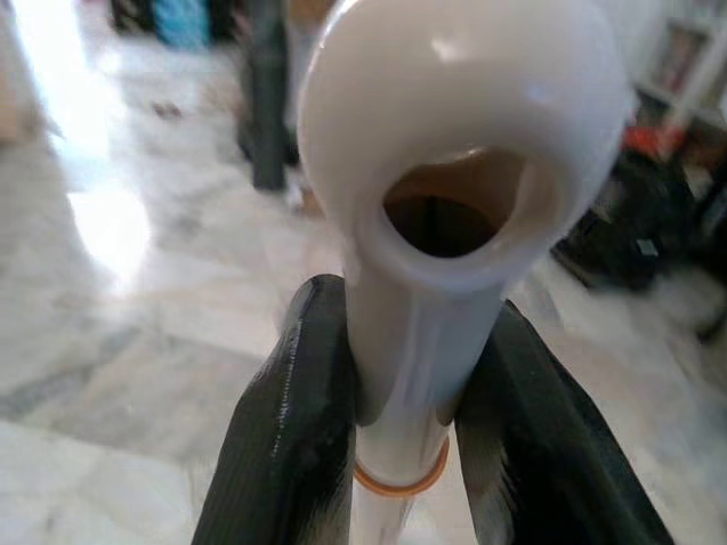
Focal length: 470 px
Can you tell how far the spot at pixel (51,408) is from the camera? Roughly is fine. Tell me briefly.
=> It's 95cm away.
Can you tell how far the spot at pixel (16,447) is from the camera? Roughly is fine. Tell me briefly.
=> It's 89cm away.
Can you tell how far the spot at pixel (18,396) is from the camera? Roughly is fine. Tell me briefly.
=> It's 96cm away.
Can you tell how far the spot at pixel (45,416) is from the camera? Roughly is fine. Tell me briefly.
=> It's 94cm away.
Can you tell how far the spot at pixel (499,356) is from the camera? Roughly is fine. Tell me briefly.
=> It's 7cm away.
